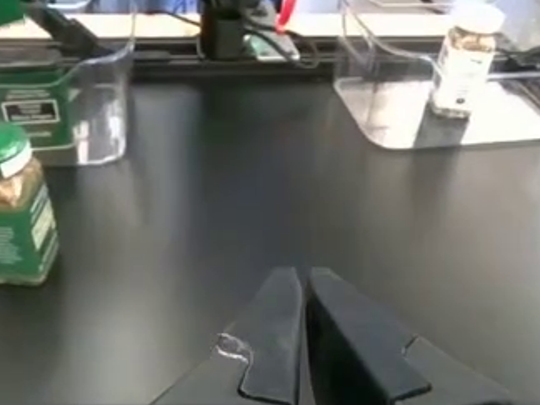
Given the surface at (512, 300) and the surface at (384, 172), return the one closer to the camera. surface at (512, 300)
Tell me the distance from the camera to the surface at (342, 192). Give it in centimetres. 47.7
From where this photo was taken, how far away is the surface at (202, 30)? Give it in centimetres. 60.7
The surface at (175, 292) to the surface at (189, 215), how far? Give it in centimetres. 7.9
